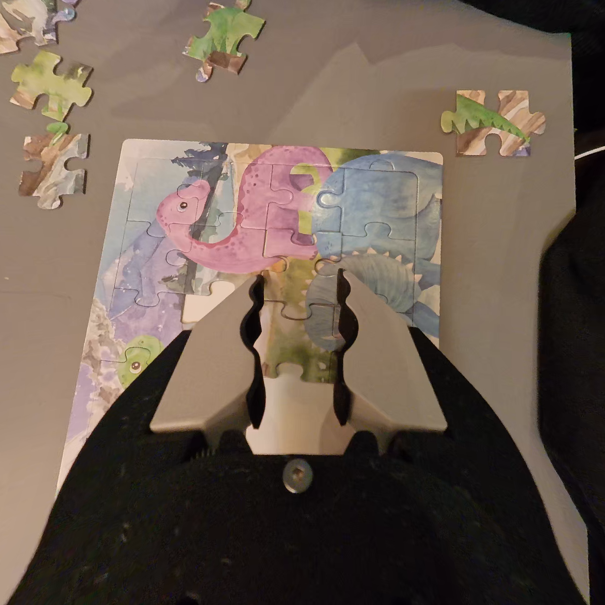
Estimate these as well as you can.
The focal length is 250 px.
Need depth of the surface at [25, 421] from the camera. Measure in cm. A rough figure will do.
about 16 cm
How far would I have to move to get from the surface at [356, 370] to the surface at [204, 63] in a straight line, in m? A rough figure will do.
about 0.24 m
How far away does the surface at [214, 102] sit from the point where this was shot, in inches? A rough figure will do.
about 7 in
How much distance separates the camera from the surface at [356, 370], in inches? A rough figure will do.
about 3 in
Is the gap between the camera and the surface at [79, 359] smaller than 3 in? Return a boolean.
false
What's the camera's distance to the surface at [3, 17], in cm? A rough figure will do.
about 20 cm
